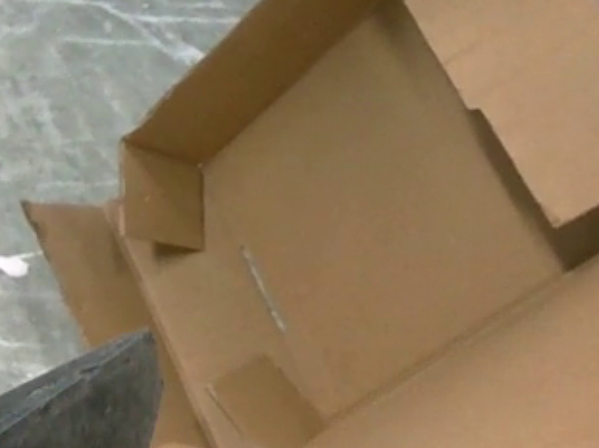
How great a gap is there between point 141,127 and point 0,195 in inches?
4.00

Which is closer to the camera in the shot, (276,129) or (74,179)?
(276,129)

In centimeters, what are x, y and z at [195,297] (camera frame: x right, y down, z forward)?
(-5.7, 4.2, 48.5)

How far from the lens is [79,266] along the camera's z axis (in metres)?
0.462

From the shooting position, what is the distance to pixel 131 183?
0.492 meters

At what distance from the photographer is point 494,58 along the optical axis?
32.1 centimetres

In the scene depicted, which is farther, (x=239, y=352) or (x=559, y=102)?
(x=239, y=352)

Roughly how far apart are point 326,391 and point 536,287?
14.7 centimetres

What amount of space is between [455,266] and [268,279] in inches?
5.12

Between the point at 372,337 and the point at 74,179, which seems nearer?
the point at 372,337

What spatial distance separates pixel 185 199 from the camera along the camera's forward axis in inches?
20.25

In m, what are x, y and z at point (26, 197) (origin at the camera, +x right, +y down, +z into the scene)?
(-0.160, -0.015, 0.530)

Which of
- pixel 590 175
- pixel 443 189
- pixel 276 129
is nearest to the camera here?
pixel 590 175

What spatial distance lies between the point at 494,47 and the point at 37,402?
0.832 ft

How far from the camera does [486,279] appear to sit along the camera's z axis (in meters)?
0.406

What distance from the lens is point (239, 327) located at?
48.8 centimetres

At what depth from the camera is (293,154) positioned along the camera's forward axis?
1.604 feet

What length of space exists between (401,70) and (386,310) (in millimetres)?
128

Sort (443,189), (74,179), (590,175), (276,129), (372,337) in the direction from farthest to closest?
(74,179) > (276,129) > (372,337) > (443,189) > (590,175)

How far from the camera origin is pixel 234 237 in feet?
1.698

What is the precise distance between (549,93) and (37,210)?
28.0cm

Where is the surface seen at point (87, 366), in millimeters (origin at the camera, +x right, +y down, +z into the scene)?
(-31, 21, 130)

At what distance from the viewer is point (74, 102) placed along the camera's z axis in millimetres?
557
